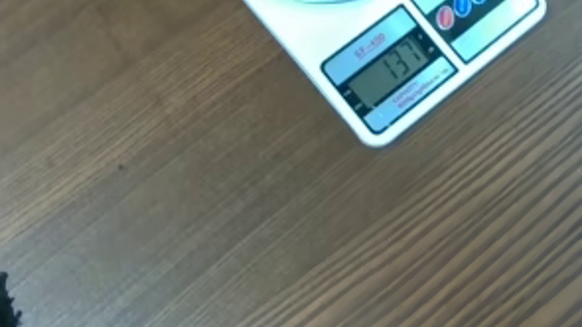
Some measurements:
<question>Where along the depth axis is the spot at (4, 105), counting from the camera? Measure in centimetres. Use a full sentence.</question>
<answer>In this image, the depth of the spot at (4, 105) is roughly 41.0 cm.</answer>
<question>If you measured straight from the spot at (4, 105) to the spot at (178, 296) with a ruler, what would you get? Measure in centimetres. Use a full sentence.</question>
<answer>The segment joining the spot at (4, 105) and the spot at (178, 296) has a length of 16.4 cm.</answer>
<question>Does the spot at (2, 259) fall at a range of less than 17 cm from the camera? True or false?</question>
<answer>false</answer>
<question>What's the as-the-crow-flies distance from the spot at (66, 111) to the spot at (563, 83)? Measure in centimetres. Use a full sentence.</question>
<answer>The Euclidean distance from the spot at (66, 111) to the spot at (563, 83) measures 31.5 cm.</answer>
